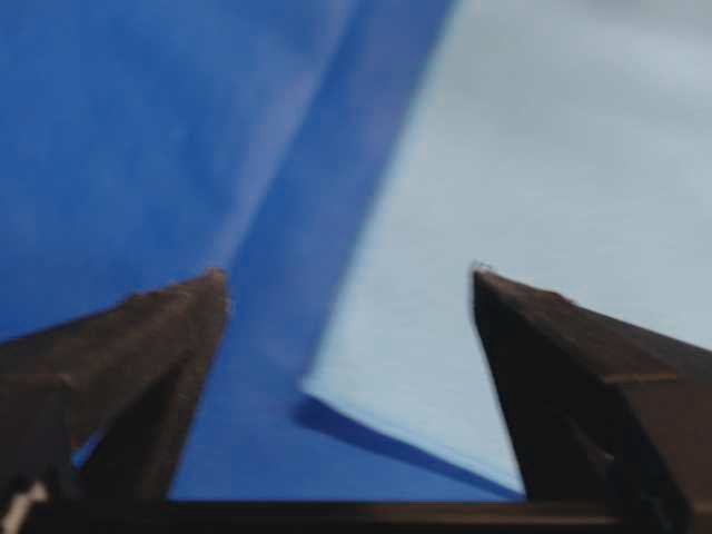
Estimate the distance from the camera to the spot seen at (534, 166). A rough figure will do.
About 279 mm

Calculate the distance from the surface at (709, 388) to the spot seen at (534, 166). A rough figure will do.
About 206 mm

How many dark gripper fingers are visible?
Two dark gripper fingers are visible.

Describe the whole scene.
A pale, light blue piece of what looks like cloth lies on a deep blue, fabric-like surface. Two dark gripper fingers reach in from the lower left and lower right. The view is rather blurry.

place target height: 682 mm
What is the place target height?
682 mm

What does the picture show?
The picture shows a blurry close view of a gripper over a pale, flat, cloth-like piece on a blue surface.

